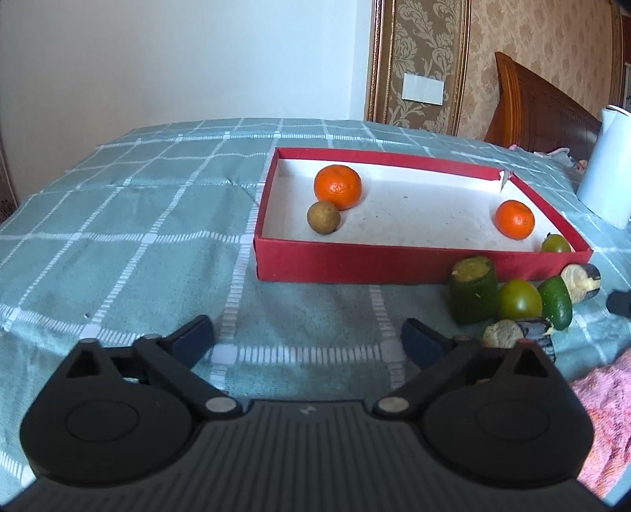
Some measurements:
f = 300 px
**If you stretched a string from the point at (76, 301) straight to the point at (540, 217), how long would it be, in centimetres? Just the number.**
46.4

**how far away is the point at (167, 144) from the camera in this shot
Report lengths in centimetres. Just the number.**
45.3

**What depth does the camera see the point at (76, 301) at, in centimetres? Just the number.**
15.8

**nearer the camera? the point at (419, 144) or the point at (345, 288)**
point at (345, 288)

